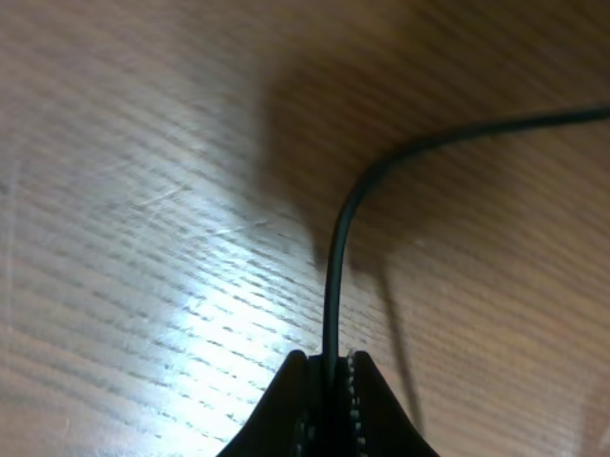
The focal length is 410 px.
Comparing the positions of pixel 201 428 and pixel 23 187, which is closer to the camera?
pixel 23 187

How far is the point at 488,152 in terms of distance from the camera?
0.339 feet

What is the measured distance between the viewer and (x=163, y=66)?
3.83 inches

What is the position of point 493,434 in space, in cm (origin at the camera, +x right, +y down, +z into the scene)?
(6.6, 7.2, 13.8)

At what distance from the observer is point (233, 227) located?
0.111 meters

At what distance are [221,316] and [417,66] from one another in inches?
3.36

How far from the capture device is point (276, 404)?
0.225 ft

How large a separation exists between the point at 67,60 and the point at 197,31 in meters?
0.031

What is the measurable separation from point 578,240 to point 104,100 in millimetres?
130

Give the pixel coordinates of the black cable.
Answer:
(341, 241)

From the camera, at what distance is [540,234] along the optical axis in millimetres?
111

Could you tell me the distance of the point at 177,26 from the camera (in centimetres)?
9.4

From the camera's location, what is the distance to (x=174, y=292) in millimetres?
119

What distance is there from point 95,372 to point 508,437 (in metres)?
0.138

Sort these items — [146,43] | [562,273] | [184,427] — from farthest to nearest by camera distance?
[184,427]
[562,273]
[146,43]

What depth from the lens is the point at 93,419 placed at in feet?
0.444

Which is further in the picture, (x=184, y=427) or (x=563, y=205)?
(x=184, y=427)

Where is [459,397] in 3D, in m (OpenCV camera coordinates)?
(0.051, 0.056, 0.132)
